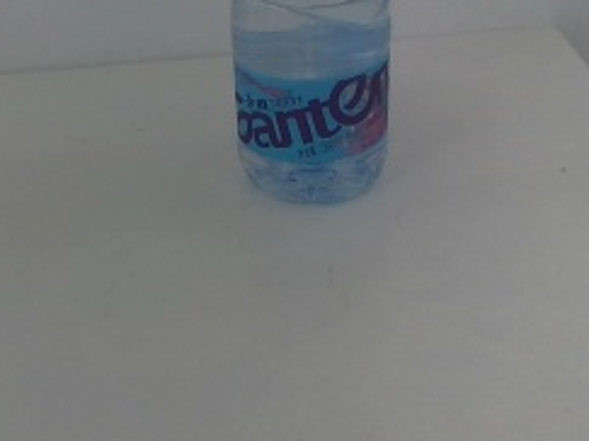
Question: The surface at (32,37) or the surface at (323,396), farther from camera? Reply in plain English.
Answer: Depth comparison of the surface at (32,37) and the surface at (323,396): the farther is the surface at (32,37).

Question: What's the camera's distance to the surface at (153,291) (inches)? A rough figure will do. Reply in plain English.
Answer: From the lens, the surface at (153,291) is about 17 inches away.

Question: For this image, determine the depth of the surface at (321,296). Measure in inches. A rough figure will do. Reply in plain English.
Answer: Along the camera's viewing axis, the surface at (321,296) is 17 inches out.

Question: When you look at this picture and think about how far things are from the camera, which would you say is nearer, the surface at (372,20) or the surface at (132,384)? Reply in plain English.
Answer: Comparing the surface at (372,20) with the surface at (132,384), the nearer to the camera is the surface at (132,384).

